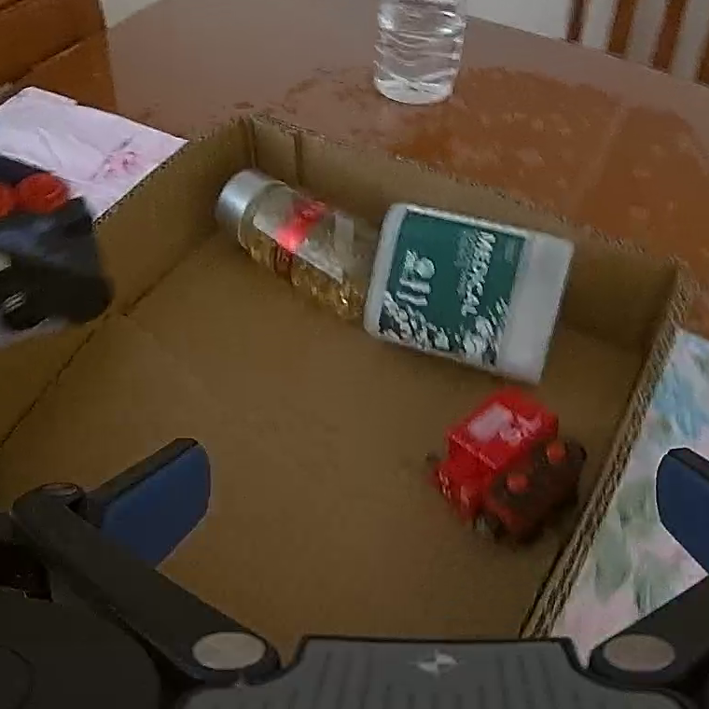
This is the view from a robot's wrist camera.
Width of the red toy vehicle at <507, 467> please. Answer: ~5.0 centimeters
